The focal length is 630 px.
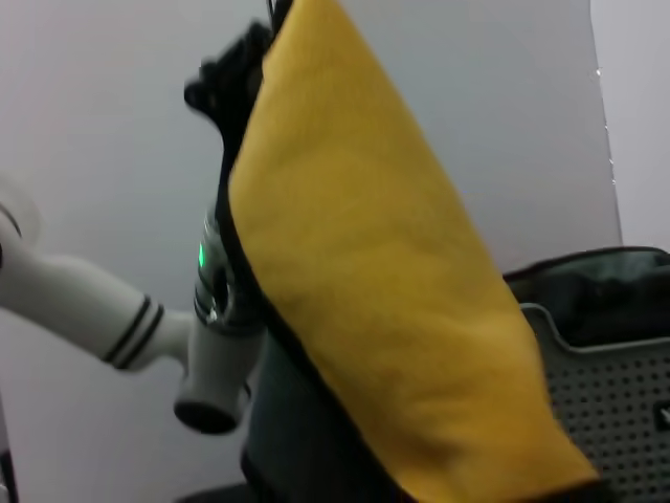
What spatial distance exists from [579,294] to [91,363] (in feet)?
1.717

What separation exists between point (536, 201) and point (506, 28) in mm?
218

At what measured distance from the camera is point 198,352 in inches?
18.46

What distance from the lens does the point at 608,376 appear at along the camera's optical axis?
0.456 metres

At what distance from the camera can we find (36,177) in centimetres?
72.4

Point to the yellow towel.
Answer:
(387, 294)

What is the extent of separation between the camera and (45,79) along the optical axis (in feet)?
2.392

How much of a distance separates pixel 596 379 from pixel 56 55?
65.8 centimetres

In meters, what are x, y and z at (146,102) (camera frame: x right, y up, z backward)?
(-0.225, 0.176, -0.735)

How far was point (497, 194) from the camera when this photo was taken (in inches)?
31.02

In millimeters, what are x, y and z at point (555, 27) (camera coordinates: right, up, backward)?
(268, 285, -802)

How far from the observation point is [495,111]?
78.9 centimetres

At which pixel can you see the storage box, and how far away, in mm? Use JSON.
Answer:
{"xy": [607, 389], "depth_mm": 457}

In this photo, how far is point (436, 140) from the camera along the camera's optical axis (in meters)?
0.778

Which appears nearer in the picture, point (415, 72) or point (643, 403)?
point (643, 403)

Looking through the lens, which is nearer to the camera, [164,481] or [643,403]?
[643,403]

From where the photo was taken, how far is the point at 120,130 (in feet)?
2.399

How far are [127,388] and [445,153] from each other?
0.464m
